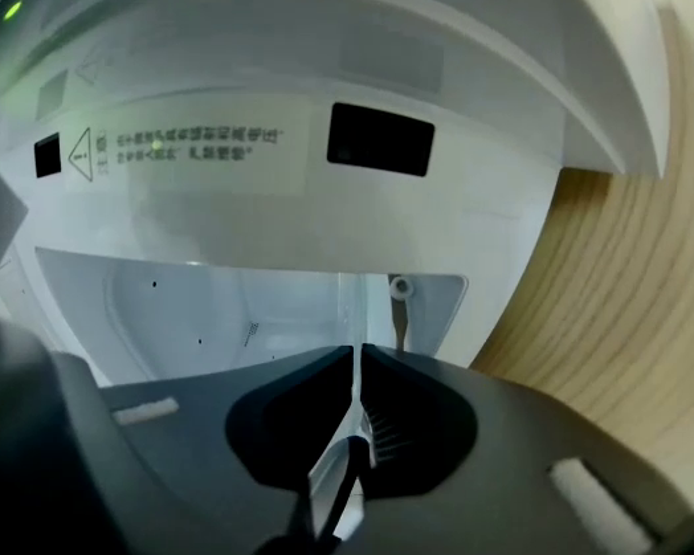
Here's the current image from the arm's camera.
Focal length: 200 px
What's the distance from my viewpoint to pixel [225, 334]? Use meters. Answer: 0.284 meters
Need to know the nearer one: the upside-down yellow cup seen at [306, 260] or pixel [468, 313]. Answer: no upside-down yellow cup visible
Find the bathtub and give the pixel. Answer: no bathtub visible
Do you see a printed label anywhere? Reply YES or NO. Answer: YES
